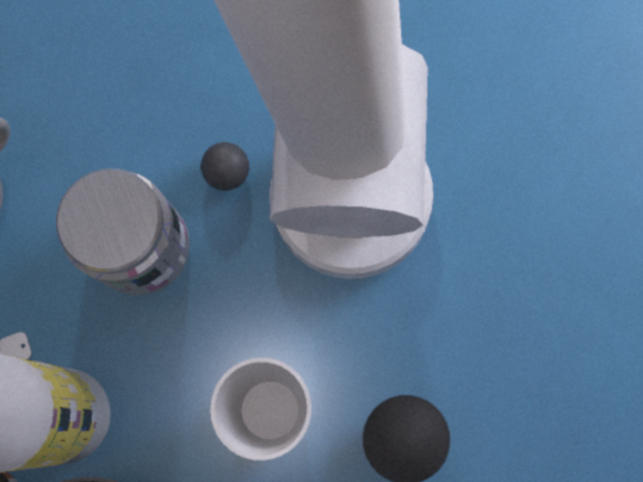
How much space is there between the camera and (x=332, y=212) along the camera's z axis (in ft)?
2.002

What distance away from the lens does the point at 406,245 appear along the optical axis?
2.534 feet

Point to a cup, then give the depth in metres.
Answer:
(260, 408), 0.784 metres

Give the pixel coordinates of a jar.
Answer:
[122,232]

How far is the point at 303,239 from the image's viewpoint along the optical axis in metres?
0.776

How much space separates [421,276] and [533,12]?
24.8cm

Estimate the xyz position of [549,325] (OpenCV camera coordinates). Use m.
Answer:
(0.183, 0.068, 0.791)

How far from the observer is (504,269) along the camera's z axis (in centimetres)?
80.1

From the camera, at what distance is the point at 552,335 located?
2.591 ft

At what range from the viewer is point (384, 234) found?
67.0 cm

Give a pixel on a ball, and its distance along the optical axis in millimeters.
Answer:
(224, 166), 786 millimeters

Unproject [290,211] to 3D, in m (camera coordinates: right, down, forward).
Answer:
(-0.019, -0.018, 0.612)

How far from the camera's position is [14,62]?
85.1cm

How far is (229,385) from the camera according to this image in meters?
0.734
